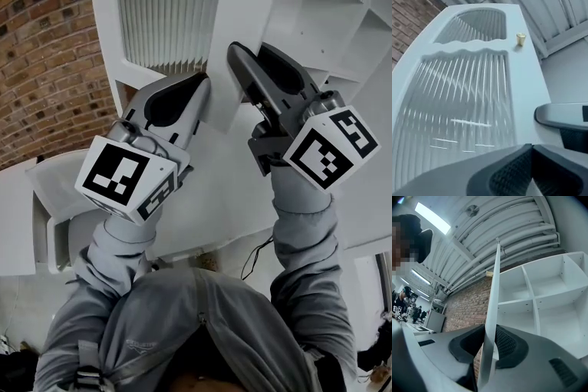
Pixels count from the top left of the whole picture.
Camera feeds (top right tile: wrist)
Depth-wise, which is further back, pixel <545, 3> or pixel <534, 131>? pixel <545, 3>
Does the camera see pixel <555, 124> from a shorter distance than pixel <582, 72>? Yes
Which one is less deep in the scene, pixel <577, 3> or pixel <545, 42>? pixel <577, 3>
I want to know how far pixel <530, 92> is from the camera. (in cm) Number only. 14.7
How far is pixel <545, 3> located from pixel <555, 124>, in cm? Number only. 164.4
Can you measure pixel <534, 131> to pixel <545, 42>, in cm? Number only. 183.7
